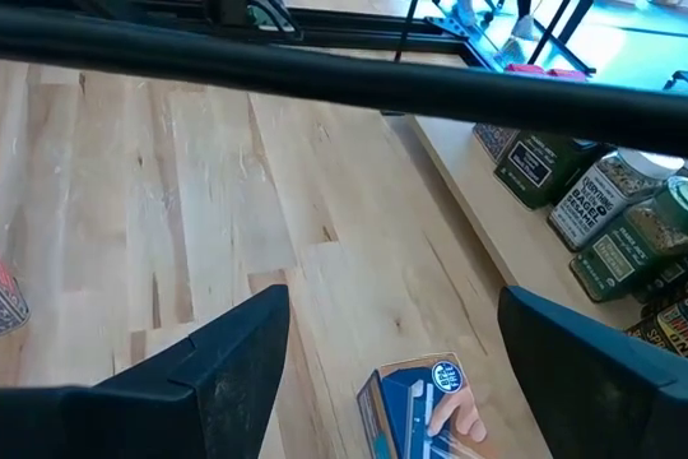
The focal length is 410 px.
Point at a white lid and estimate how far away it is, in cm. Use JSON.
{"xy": [660, 167], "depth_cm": 29.9}
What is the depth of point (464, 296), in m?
0.375
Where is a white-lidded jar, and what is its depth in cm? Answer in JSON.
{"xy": [623, 179], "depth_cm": 31.9}
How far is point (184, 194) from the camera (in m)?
0.375
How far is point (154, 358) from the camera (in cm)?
6.6
